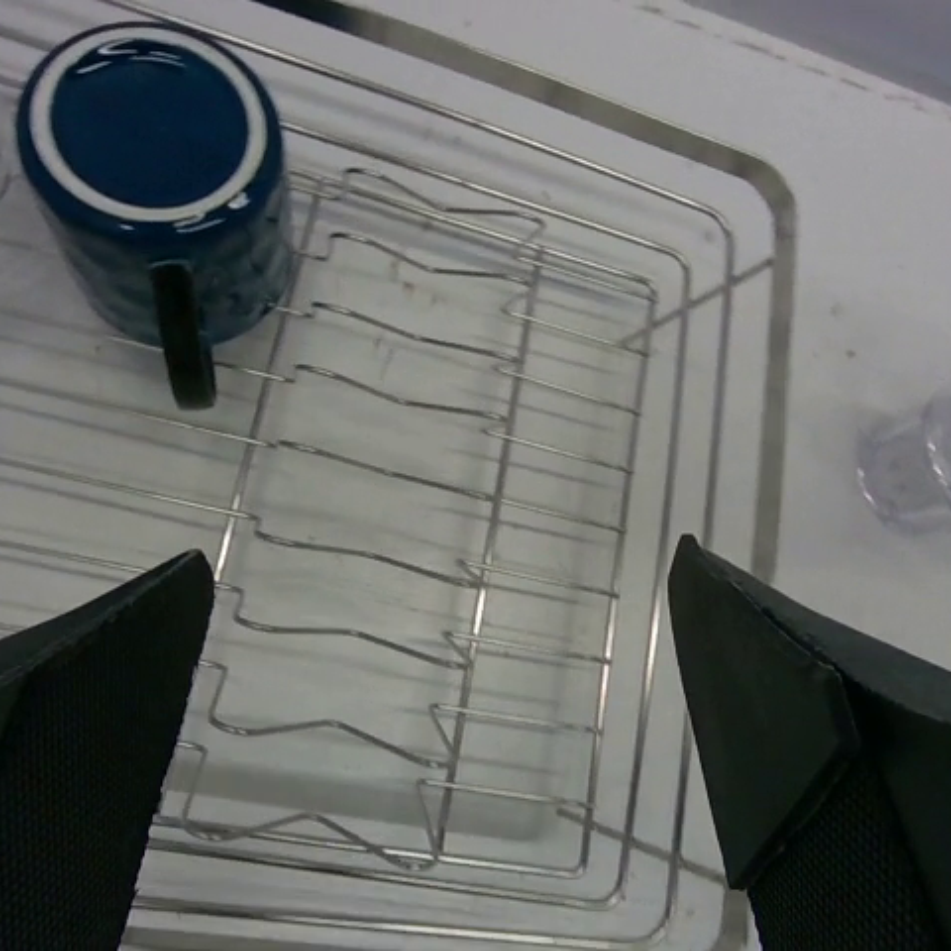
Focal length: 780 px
### If this photo were flipped left to right, which half would the dark blue mug appear in, left or right?
right

### To push the dark blue mug off the nearer of the photo's left and right edges, which side of it do I poke, left or right?
right

